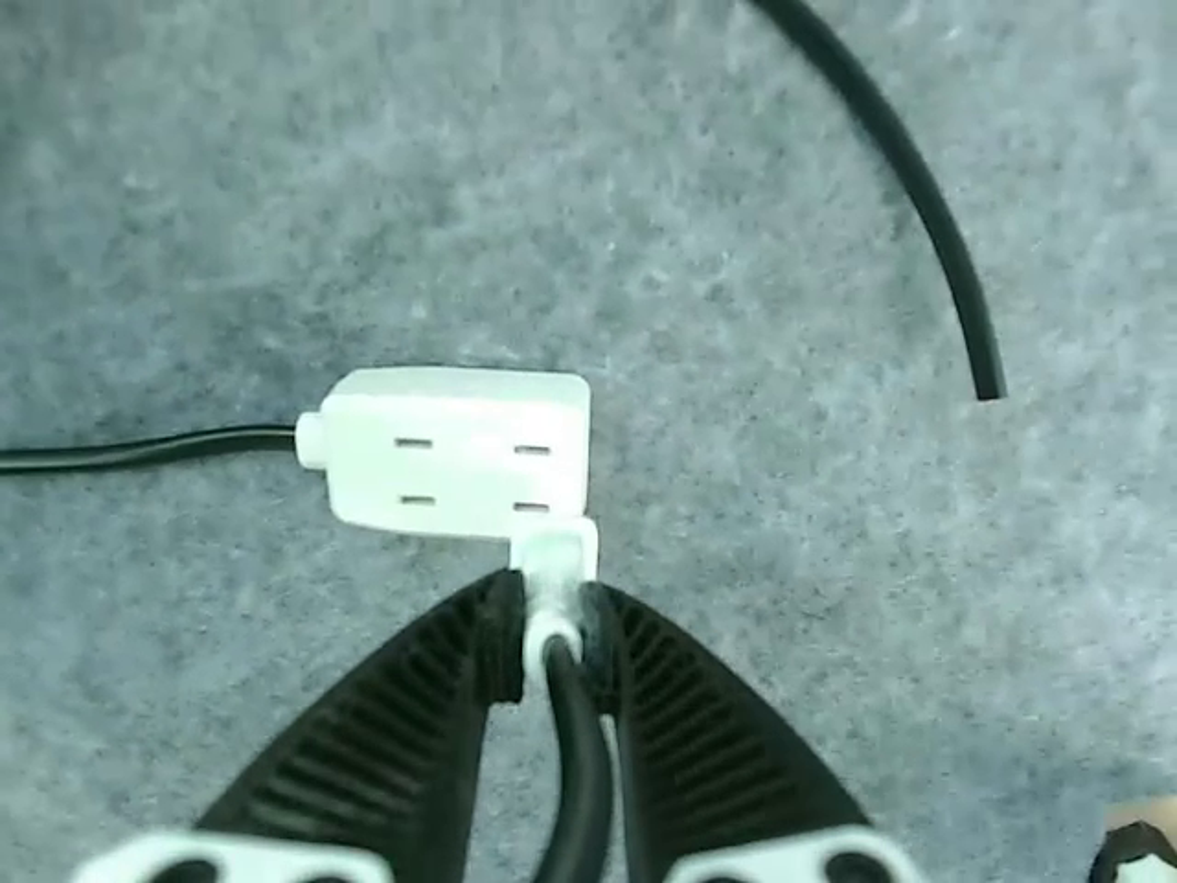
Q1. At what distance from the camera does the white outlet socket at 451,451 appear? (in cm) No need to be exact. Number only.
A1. 15

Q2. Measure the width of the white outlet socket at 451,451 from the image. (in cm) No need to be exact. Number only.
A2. 3

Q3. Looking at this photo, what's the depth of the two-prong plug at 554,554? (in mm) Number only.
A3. 143

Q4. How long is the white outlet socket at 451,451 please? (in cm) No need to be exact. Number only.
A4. 6

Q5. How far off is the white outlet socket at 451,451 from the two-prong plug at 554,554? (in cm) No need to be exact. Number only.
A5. 3

